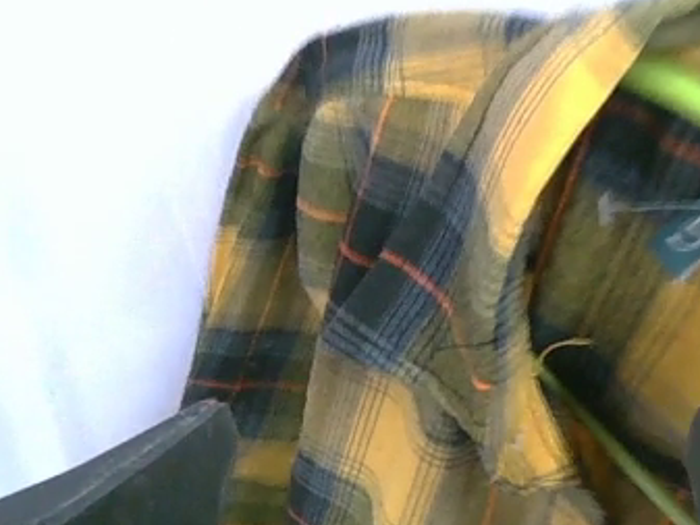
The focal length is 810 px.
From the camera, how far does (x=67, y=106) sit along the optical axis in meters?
0.385

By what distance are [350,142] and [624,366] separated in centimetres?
12.5

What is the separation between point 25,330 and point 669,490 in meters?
0.372

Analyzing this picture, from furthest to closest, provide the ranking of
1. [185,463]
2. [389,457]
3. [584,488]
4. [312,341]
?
[312,341] > [389,457] > [584,488] > [185,463]

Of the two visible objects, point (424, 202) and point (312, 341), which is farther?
point (312, 341)

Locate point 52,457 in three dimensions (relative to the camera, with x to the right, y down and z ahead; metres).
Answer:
(-0.190, 0.128, 0.549)

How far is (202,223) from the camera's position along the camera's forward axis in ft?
1.360

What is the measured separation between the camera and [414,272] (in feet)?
0.760

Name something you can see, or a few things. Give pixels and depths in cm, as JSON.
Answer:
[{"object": "shirt", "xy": [433, 496], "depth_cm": 28.7}]

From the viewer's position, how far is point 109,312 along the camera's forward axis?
46.2 cm

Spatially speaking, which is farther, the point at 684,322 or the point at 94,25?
the point at 94,25

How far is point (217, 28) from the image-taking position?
1.155 ft

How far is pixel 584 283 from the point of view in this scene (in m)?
0.234

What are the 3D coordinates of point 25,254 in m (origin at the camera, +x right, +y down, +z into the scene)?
(-0.163, -0.003, 0.442)

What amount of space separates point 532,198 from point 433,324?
0.058 meters

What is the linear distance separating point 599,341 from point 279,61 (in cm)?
19.1

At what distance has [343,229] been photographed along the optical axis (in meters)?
0.289

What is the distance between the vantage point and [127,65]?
369mm
